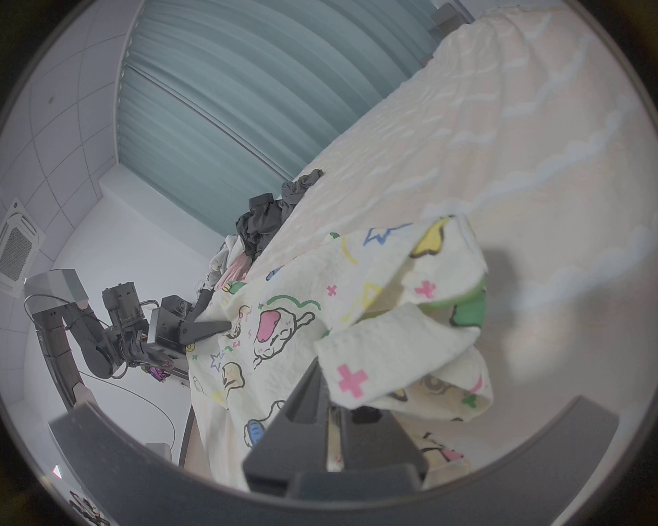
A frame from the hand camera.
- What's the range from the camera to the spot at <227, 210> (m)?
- 2.012 m.
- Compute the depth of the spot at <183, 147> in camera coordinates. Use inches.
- Roughly 51.6 in.
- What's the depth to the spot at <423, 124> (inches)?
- Around 8.6 in.
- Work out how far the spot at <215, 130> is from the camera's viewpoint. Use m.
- The camera is 1.184 m from the spot at <215, 130>.
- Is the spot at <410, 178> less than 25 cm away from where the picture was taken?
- yep
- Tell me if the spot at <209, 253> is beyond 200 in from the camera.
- nope
